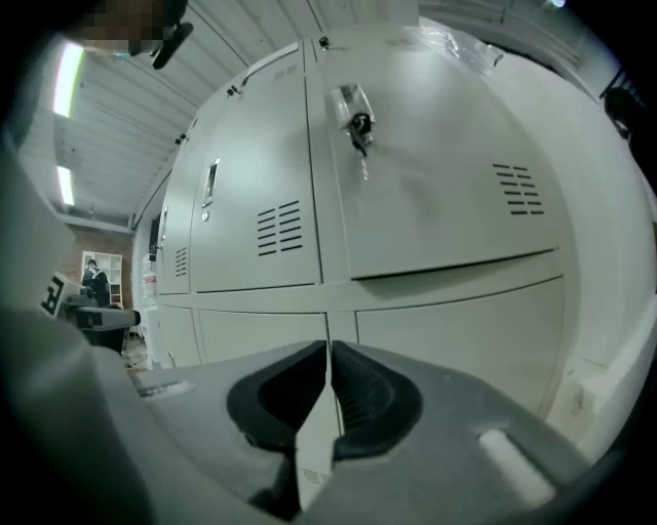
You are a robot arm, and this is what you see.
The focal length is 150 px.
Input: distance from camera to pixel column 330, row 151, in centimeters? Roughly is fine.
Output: 17
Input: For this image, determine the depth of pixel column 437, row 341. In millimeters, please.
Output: 124
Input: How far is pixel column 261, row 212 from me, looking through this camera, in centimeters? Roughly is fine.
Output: 20
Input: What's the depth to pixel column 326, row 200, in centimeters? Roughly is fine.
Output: 17
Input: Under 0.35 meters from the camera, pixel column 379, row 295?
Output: Yep
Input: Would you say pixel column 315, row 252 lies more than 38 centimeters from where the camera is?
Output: Nope
